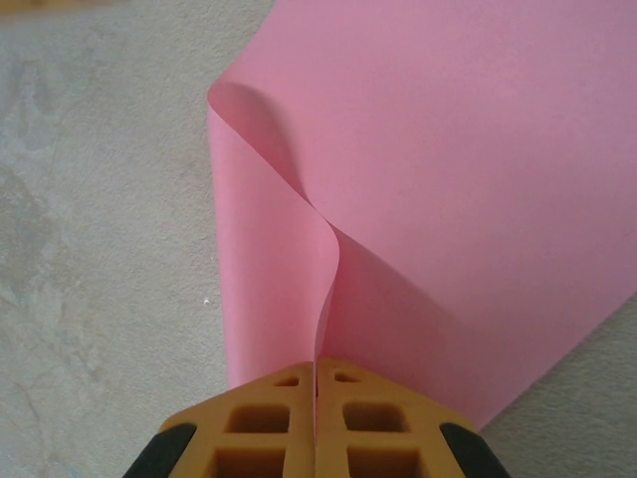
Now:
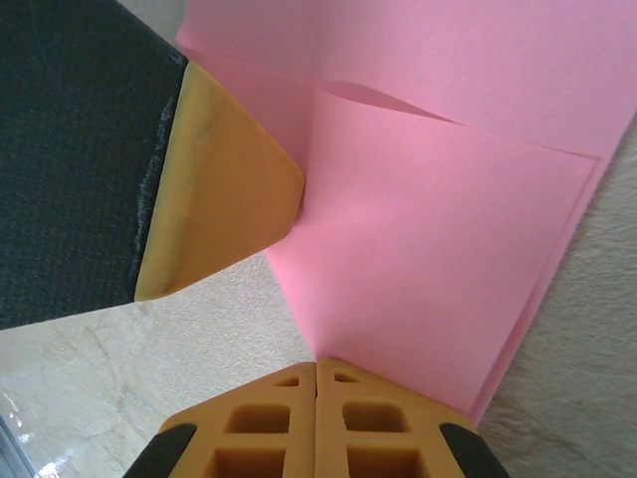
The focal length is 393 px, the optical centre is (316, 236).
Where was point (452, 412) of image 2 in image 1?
on the gripper
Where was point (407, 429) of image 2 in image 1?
on the gripper
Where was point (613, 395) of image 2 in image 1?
out of view
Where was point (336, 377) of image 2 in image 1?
on the gripper
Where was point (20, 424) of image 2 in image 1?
out of view
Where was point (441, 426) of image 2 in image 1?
on the gripper
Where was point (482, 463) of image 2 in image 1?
on the gripper
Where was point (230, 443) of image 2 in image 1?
on the gripper
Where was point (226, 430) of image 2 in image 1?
on the gripper
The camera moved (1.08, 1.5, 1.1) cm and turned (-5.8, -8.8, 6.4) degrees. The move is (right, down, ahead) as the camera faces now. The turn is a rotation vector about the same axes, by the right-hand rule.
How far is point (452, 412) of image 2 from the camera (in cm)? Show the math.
Same point in image 1: it moves with the camera, so can't triangulate
Depth ~ 6.7 cm
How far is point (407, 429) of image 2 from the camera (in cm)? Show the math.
Same point in image 1: it moves with the camera, so can't triangulate
Depth ~ 6.4 cm
